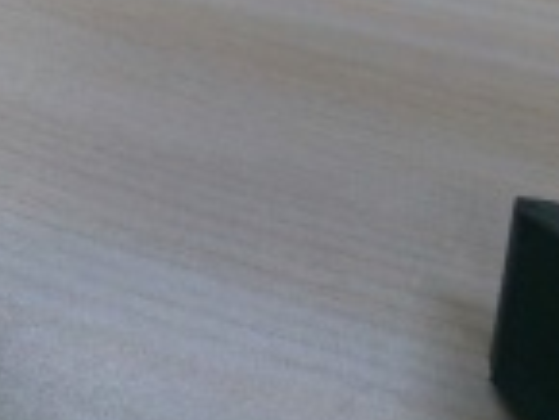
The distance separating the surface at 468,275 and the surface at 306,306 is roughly 2.2 centimetres.
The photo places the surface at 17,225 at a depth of 11.0 centimetres.
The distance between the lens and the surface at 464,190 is 12.3 centimetres.
